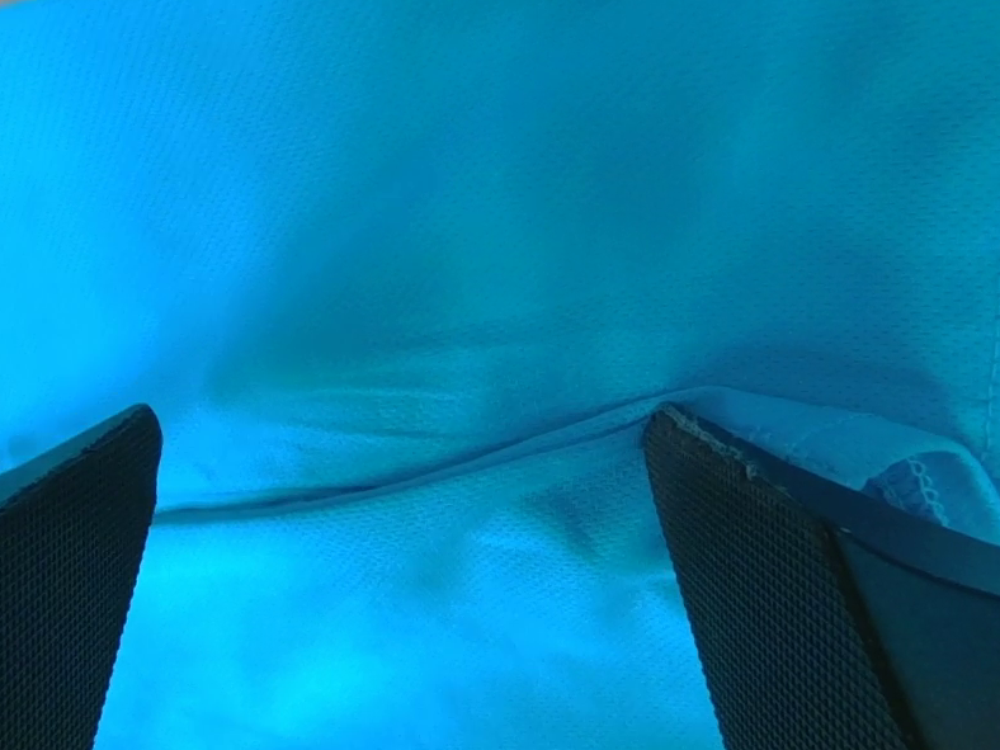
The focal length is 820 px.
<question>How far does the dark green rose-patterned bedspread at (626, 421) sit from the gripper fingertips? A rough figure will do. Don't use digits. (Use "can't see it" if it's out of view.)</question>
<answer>can't see it</answer>
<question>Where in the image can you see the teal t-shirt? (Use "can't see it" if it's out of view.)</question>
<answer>(470, 152)</answer>
